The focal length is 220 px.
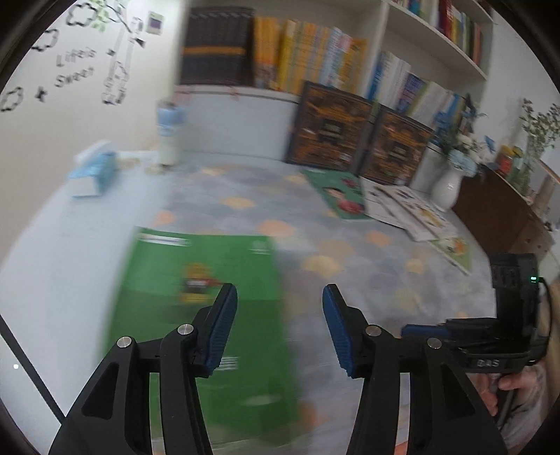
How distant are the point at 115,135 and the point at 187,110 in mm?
1765

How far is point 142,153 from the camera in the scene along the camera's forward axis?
1.645 feet

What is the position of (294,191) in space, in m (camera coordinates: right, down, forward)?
(0.035, -0.087, 0.450)

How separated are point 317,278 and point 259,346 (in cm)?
14.1

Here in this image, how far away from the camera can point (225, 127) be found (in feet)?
1.650

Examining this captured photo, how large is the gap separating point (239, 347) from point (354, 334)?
11.8 centimetres

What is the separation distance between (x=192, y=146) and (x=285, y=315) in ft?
1.664

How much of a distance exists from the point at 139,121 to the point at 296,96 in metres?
2.288

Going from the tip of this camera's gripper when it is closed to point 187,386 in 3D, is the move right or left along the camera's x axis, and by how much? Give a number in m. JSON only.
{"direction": "left", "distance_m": 0.026}

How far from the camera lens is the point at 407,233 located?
40.6 cm

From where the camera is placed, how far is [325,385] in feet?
0.570

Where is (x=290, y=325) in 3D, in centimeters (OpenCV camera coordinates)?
(1.4, 10.3, 22.3)

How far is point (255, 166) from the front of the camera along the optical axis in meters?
0.522

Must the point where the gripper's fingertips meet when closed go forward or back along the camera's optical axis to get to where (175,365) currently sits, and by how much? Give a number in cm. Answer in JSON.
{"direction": "back", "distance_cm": 7.7}

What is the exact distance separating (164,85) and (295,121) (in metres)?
2.763

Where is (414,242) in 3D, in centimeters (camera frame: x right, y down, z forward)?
(28.8, 2.1, 38.7)

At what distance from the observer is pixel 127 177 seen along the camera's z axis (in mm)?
395

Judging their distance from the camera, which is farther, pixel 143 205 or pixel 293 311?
pixel 143 205

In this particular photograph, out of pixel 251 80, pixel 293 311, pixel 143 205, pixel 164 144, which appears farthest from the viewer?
pixel 251 80

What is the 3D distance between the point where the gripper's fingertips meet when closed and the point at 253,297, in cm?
7.6

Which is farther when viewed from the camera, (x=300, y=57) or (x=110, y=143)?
(x=300, y=57)

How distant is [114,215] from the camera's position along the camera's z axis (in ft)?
0.986

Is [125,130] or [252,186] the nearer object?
[252,186]

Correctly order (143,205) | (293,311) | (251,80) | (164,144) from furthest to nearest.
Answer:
1. (251,80)
2. (164,144)
3. (143,205)
4. (293,311)

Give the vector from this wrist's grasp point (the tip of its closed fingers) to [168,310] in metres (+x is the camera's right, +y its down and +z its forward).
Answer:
(-0.098, 0.035, 0.034)

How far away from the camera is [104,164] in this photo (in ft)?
1.105

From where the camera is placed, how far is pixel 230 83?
1.434 feet
